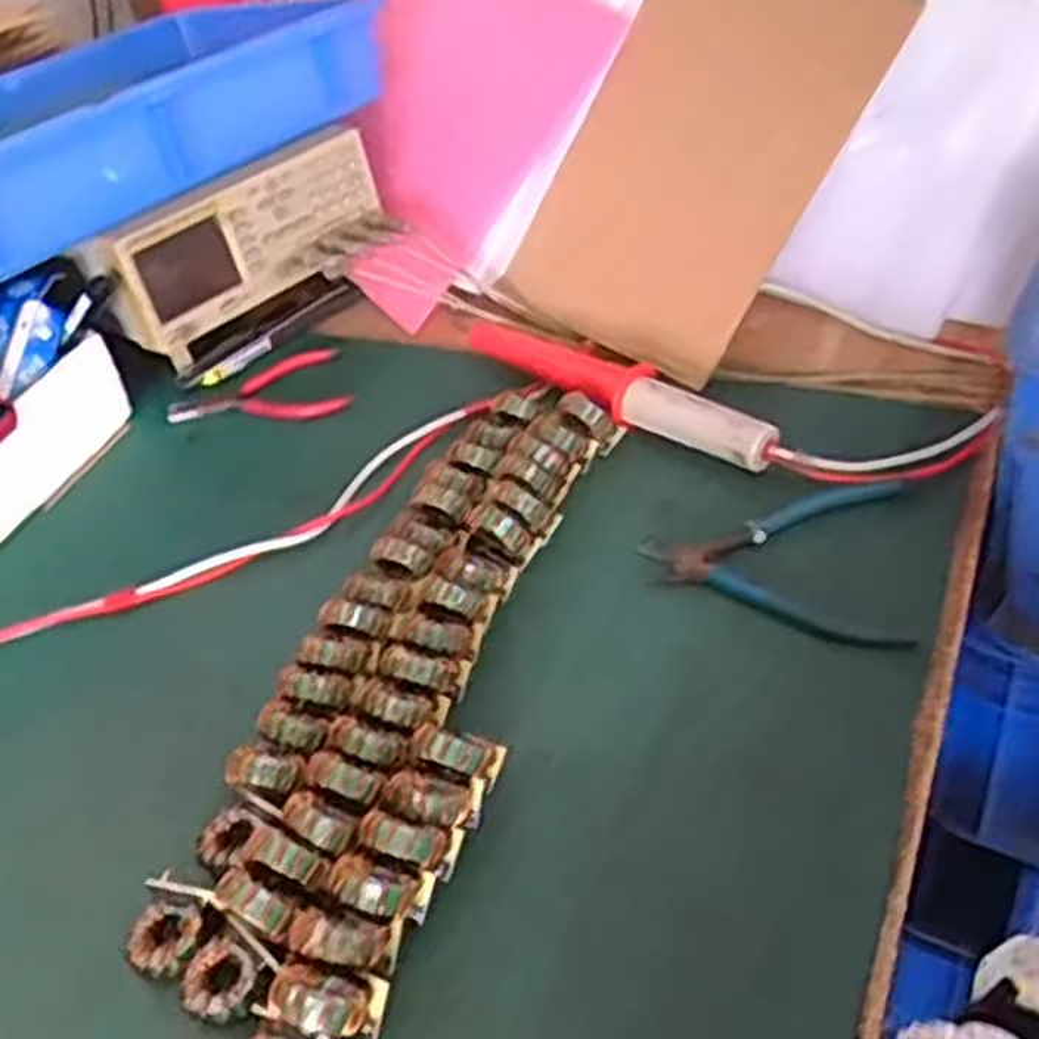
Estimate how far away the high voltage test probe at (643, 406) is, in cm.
73.1
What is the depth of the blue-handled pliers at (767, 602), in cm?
61.3
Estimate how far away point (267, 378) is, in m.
0.782
